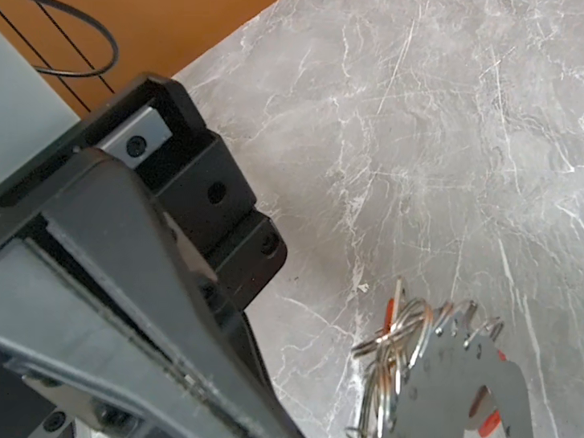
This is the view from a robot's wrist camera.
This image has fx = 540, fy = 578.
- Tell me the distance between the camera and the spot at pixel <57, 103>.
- 15.5 cm.
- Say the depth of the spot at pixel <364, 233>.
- 37.9 cm.
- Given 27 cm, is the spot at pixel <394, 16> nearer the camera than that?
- No.
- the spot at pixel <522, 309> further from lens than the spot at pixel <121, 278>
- Yes.
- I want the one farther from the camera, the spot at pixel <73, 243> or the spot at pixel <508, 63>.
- The spot at pixel <508, 63>.
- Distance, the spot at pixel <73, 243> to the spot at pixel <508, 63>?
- 37.9 cm.
